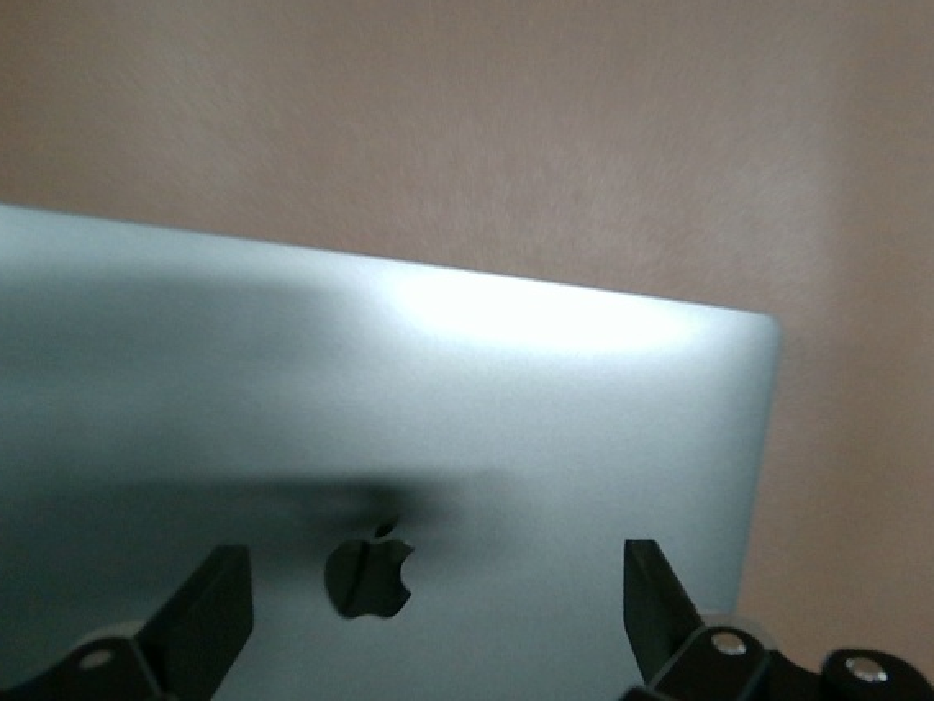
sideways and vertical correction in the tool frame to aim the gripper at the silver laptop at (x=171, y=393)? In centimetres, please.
Go 8.7 cm left and 3.4 cm up.
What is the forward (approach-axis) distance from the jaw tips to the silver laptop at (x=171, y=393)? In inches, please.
The silver laptop at (x=171, y=393) is 1.5 in ahead.
